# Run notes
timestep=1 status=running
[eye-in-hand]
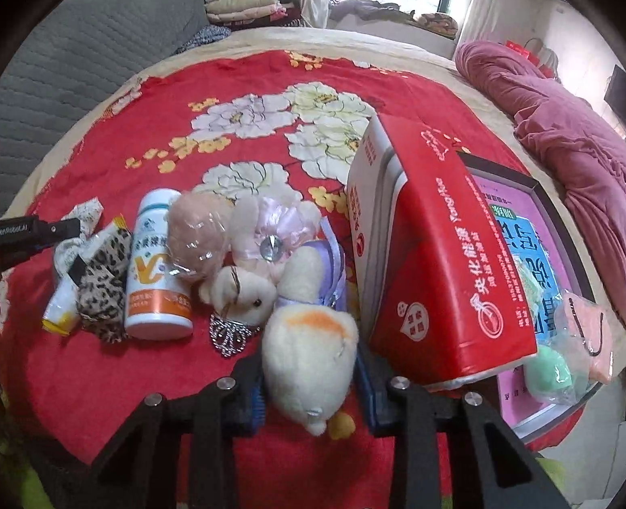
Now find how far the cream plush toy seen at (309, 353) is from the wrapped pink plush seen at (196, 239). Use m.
The estimated distance from the cream plush toy seen at (309, 353) to the wrapped pink plush seen at (196, 239) is 0.092 m.
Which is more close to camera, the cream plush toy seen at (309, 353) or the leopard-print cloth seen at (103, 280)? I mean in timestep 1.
For the cream plush toy seen at (309, 353) versus the leopard-print cloth seen at (103, 280), closer to the camera is the cream plush toy.
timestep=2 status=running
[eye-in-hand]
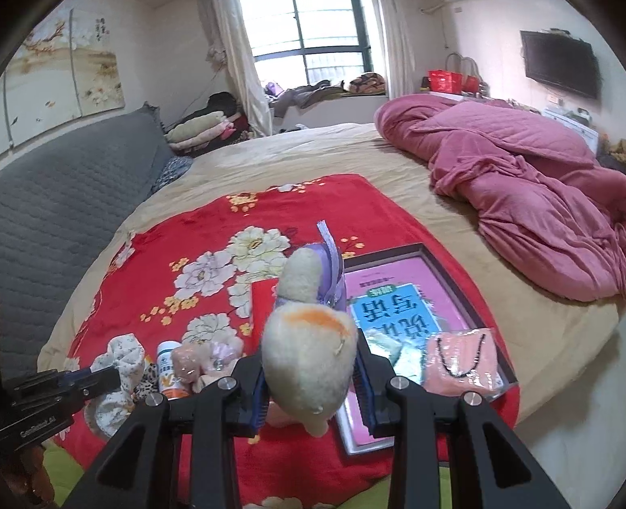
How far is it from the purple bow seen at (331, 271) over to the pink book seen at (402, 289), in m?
The segment joining the purple bow seen at (331, 271) and the pink book seen at (402, 289) has a length of 0.311 m.
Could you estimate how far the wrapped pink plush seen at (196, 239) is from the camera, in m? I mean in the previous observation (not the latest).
From where the picture was taken, the wrapped pink plush seen at (196, 239) is about 0.127 m away.
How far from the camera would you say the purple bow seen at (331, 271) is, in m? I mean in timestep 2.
Relative to the camera, the purple bow seen at (331, 271) sits at a depth of 0.119 m.
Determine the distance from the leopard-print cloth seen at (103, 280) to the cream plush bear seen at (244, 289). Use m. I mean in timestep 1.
The real-world distance between the leopard-print cloth seen at (103, 280) and the cream plush bear seen at (244, 289) is approximately 0.097 m.
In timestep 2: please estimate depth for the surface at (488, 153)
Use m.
The distance from the camera to the surface at (488, 153) is 0.557 m.
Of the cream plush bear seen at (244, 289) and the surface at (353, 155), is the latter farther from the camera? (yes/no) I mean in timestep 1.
Yes
